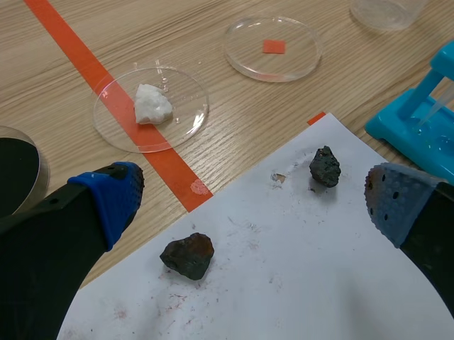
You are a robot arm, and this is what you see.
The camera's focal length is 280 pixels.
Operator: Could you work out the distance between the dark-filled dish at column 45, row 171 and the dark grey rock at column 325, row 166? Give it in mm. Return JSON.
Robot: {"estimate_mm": 188}
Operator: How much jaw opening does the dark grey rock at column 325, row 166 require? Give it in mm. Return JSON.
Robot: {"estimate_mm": 18}
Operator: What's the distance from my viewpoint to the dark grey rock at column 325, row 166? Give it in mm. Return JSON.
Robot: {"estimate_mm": 179}
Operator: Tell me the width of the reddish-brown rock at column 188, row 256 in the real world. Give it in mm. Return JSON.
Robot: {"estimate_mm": 24}
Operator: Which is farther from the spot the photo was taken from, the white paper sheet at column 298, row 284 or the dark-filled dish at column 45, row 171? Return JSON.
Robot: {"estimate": "dark-filled dish"}
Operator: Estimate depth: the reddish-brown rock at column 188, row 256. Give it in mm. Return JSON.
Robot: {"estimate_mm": 149}
